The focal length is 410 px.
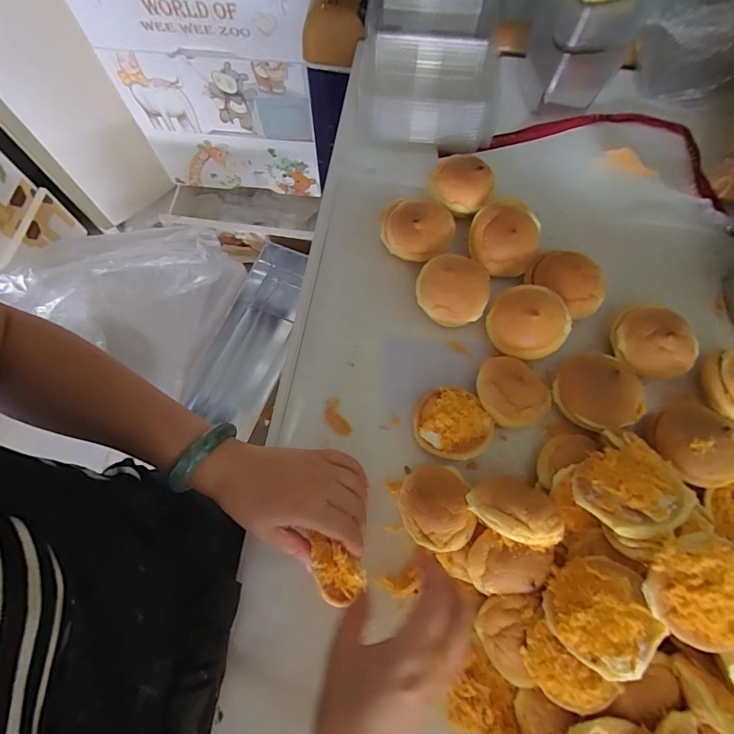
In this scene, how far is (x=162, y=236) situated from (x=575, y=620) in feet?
3.725

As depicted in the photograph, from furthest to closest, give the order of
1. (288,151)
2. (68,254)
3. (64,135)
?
(64,135) > (288,151) > (68,254)

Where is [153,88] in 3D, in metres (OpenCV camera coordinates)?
(-0.570, -0.743, 1.084)

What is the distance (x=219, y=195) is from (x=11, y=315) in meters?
1.397

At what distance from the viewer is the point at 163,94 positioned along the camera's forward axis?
3.618 ft

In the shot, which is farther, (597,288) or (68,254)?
(68,254)

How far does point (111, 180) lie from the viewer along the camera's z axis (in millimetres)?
1563

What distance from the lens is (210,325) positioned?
1.277 m

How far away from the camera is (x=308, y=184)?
138.3 centimetres

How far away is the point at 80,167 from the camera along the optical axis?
1.511m

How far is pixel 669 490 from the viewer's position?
1.119 feet

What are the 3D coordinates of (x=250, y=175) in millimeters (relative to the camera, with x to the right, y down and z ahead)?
(-394, -648, 1376)

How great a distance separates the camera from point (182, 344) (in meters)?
1.252

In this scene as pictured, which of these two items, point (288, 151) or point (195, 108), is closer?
point (195, 108)

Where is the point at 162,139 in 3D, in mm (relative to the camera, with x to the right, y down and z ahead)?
(-632, -705, 1258)

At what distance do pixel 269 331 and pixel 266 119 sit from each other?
73.6 cm

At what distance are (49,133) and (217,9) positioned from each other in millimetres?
918

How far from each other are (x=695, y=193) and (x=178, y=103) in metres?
1.228

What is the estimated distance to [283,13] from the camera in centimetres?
89.9

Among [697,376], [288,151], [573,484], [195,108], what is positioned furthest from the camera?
[288,151]

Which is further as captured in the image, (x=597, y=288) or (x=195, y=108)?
(x=195, y=108)

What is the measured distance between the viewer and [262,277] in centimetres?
160.2

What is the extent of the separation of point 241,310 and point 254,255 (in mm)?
218
